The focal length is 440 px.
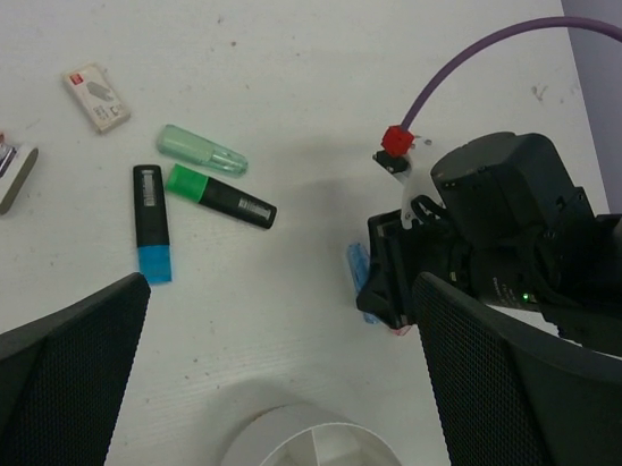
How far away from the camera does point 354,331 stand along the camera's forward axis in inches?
18.03

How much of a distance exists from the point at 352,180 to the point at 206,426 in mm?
283

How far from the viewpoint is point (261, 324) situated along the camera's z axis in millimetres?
420

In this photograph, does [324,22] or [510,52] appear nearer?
[324,22]

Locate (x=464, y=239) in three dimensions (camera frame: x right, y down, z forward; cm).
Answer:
(11.1, 0.5, 32.2)

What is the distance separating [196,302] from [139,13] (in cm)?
28.0

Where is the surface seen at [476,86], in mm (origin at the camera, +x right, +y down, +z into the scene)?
(216, -191, 579)

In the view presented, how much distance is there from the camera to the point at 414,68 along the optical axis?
21.33 inches

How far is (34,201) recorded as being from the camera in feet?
1.167

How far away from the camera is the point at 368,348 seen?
46.2 cm

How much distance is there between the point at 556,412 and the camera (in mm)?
76

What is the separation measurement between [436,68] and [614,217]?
1.131 ft

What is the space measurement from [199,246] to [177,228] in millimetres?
25

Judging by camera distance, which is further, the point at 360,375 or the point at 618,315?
the point at 360,375

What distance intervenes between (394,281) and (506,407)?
0.282 metres

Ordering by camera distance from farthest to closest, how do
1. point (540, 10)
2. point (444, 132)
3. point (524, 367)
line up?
point (540, 10)
point (444, 132)
point (524, 367)

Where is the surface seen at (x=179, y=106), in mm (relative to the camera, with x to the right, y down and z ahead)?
(-125, -121, 417)

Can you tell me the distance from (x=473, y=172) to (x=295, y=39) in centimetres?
30.4

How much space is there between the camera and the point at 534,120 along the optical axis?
2.021 feet

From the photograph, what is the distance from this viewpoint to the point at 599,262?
247mm

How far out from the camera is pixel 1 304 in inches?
13.26

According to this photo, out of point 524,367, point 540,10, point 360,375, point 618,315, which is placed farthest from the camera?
point 540,10
